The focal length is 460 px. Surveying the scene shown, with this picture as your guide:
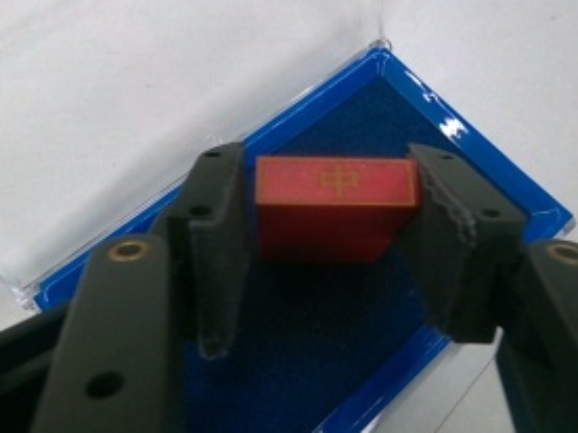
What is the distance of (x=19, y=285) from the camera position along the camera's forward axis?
137mm

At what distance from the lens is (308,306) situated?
12.3 centimetres

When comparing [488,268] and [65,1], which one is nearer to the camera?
[488,268]

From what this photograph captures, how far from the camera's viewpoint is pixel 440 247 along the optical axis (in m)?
0.077

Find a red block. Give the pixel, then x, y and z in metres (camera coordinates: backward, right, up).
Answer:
(336,210), at (-0.082, 0.009, 0.001)

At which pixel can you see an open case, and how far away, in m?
[321, 327], 0.121 m

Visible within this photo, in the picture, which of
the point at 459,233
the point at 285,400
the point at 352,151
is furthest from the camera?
the point at 352,151

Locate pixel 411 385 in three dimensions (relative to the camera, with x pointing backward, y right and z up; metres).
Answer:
(-0.129, 0.035, -0.049)

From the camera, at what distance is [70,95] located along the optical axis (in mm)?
162

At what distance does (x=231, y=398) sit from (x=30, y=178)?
0.098m

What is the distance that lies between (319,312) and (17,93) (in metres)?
0.132

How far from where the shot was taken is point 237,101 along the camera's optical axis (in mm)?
164

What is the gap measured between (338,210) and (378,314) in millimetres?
52

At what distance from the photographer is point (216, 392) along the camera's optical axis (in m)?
0.114

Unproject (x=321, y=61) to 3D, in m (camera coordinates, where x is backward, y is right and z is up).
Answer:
(-0.172, 0.012, 0.058)

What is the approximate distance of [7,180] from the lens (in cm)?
14.9

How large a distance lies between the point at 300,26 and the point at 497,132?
0.084m

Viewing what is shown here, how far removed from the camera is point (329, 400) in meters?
0.114

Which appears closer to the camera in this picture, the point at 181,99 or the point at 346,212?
the point at 346,212
